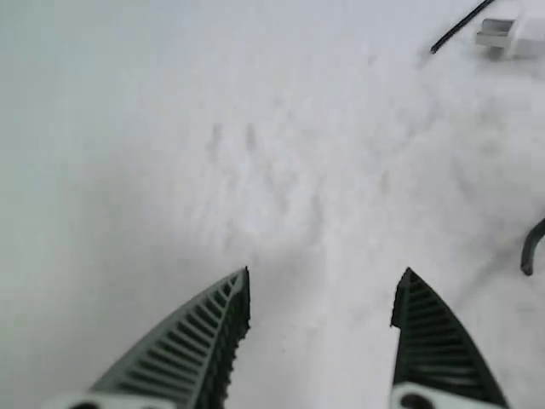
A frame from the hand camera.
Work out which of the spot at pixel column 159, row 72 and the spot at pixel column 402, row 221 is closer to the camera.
The spot at pixel column 402, row 221
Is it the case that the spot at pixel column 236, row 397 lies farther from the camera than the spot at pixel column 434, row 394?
Yep
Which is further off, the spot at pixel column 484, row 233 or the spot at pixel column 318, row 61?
The spot at pixel column 318, row 61
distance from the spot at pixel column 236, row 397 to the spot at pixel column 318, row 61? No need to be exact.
~18 cm
